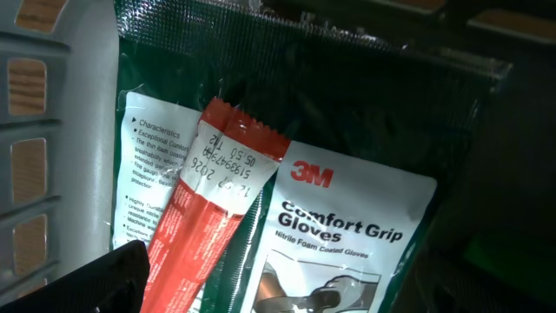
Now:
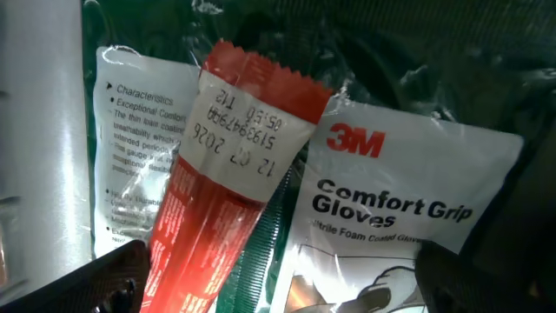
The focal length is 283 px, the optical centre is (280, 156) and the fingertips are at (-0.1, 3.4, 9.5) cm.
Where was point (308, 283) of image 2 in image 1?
[275, 279]
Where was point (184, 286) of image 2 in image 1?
[180, 272]
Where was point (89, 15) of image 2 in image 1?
[123, 65]
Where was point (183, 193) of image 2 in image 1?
[181, 205]
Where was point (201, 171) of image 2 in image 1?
[196, 191]
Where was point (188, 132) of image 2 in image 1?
[188, 163]
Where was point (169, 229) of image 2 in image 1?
[168, 231]
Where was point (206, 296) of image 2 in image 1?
[196, 281]
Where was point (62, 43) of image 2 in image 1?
[103, 85]
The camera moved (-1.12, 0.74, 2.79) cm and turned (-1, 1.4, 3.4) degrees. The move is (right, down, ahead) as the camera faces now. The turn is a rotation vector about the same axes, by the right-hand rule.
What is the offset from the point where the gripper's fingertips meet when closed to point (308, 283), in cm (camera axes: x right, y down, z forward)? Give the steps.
Same point in image 1: (275, 279)
Lens distortion: small
Without the rotation = (275, 279) rotated by (1, -1.4, -3.4) degrees = (275, 274)
Shift in x = 275 - 308 = -33 px
Pixels from centre = 275 - 280 = -5 px
Depth = (focal length × move right - pixels from centre × move ahead) / shift = (283 × (-1.12) - (-5) × 2.79) / (-33) = (-316.96 - (-13.95)) / (-33) = -303.01 / (-33) = 9.2 cm
Right of the camera = (x - centre x) × depth / focal length = (308 - 280) × 9.2 / 283 = 0.9 cm
Down from the camera = (y - centre y) × depth / focal length = (283 - 156) × 9.2 / 283 = 4.1 cm
From the fingertips = (right, down, depth) - fingertips = (0.9, 4.1, 9.2) - (-0.1, 3.4, 9.5) = (1.0, 0.7, -0.3) cm
Is that point where the fingertips would close? yes
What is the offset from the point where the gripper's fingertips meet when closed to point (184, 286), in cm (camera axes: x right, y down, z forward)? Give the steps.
Same point in image 1: (180, 272)
Lens distortion: small
Without the rotation = (180, 272) rotated by (1, -1.4, -3.4) degrees = (180, 273)
Shift in y = 273 - 286 = -13 px
Pixels from centre = 273 - 156 = 117 px
Depth = (focal length × move down - pixels from centre × move ahead) / shift = (283 × 0.74 - 117 × 2.79) / (-13) = (209.42 - 326.43) / (-13) = -117.01 / (-13) = 9.0 cm
Right of the camera = (x - centre x) × depth / focal length = (184 - 280) × 9.0 / 283 = -3.1 cm
Down from the camera = (y - centre y) × depth / focal length = (286 - 156) × 9.0 / 283 = 4.1 cm
From the fingertips = (right, down, depth) - fingertips = (-3.1, 4.1, 9.0) - (-0.1, 3.4, 9.5) = (-3.0, 0.7, -0.5) cm
Is that point where the fingertips would close? maybe
